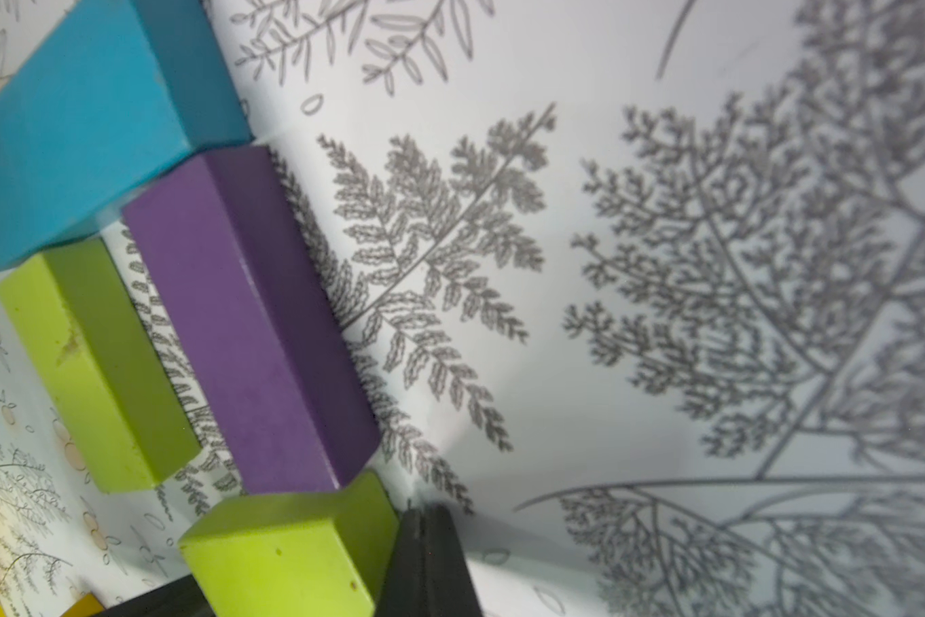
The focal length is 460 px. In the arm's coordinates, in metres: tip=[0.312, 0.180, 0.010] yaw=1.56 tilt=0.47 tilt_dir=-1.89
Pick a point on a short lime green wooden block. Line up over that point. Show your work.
Short lime green wooden block: pixel (288, 559)
Spot straight below the gripper: (426, 524)
Gap right in the image ≈ -0.023 m
Gap up in the image ≈ -0.004 m
Image right, in the arm's axes = (cos(yaw), sin(yaw)) = (cos(1.56), sin(1.56)) = (0.011, 1.000)
Image up, in the arm's axes = (-sin(yaw), cos(yaw)) = (-1.000, 0.011)
Move = gap right × image right + gap up × image up = -0.023 × (0.011, 1.000) + (-0.004) × (-1.000, 0.011) = (0.004, -0.023) m
Target = tip + move = (0.312, 0.180) + (0.004, -0.023) = (0.316, 0.157) m
Distance to move = √(0.004² + (-0.023)²) = 0.023 m
Lined up to begin with (within 0.02 m)? 0.023 ≥ 0.02, so no
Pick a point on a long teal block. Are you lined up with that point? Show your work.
Long teal block: pixel (121, 97)
Spot straight below the gripper: (426, 524)
Gap right in the image ≈ -0.050 m
Gap up in the image ≈ 0.079 m
Image right, in the arm's axes = (cos(yaw), sin(yaw)) = (cos(1.56), sin(1.56)) = (0.011, 1.000)
Image up, in the arm's axes = (-sin(yaw), cos(yaw)) = (-1.000, 0.011)
Move = gap right × image right + gap up × image up = -0.050 × (0.011, 1.000) + 0.079 × (-1.000, 0.011) = (-0.080, -0.049) m
Target = tip + move = (0.312, 0.180) + (-0.080, -0.049) = (0.232, 0.131) m
Distance to move = √((-0.080)² + (-0.049)²) = 0.094 m
Lined up (within 0.02 m)? 0.094 ≥ 0.02, so no
